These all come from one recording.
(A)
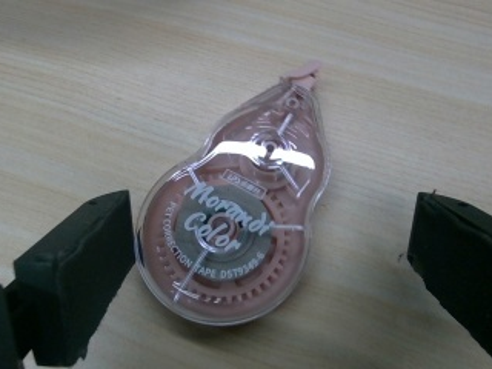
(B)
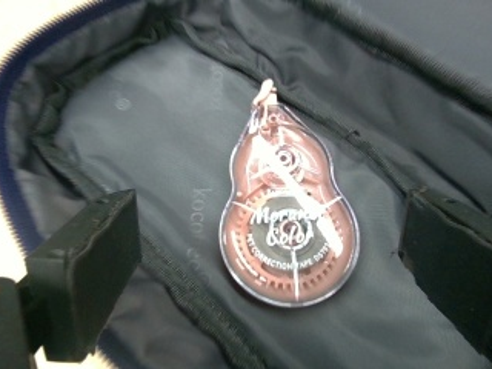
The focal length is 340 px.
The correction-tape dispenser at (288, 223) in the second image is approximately 2.0in in width.
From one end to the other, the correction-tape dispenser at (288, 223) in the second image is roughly 3.1in.
